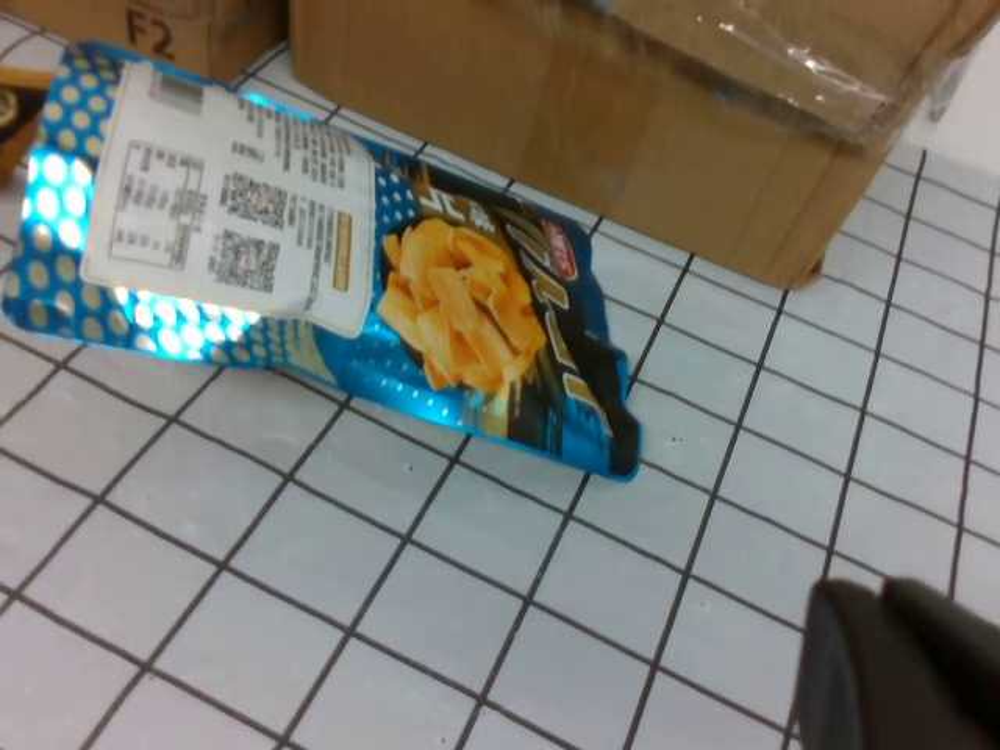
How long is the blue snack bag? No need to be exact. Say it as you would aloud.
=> Twenty-three centimetres.
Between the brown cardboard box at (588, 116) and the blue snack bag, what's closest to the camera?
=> The blue snack bag.
